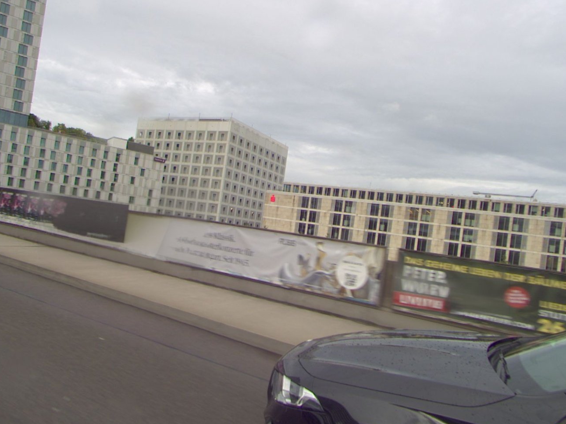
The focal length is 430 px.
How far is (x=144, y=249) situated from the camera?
29.1 feet

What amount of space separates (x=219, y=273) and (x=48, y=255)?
382 centimetres

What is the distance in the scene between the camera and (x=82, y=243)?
32.3ft

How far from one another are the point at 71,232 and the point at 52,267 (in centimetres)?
269

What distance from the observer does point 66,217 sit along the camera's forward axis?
398 inches

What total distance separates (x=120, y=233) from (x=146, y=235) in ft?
2.54

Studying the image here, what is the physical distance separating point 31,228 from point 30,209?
48cm

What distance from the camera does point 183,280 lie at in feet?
26.8

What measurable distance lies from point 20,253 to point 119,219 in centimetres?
201

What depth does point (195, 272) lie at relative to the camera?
8247 mm

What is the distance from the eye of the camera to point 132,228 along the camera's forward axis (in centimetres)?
910

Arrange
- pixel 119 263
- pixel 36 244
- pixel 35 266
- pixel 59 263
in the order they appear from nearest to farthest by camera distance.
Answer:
pixel 35 266 < pixel 59 263 < pixel 119 263 < pixel 36 244

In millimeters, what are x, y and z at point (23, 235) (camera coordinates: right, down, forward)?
(-6782, 594, 10904)

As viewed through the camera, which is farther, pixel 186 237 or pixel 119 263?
pixel 119 263

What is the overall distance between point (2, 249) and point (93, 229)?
1.80m

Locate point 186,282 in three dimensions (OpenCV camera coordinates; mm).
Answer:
(-1882, 1273, 8031)

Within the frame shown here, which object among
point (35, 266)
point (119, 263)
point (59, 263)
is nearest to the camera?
point (35, 266)

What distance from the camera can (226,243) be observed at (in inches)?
314

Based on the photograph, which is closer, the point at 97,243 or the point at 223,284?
the point at 223,284

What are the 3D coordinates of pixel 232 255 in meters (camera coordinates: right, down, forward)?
(-0.99, 0.76, 7.89)

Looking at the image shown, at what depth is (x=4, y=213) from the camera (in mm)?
11255

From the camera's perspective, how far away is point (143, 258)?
29.2ft

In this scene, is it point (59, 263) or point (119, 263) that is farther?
point (119, 263)
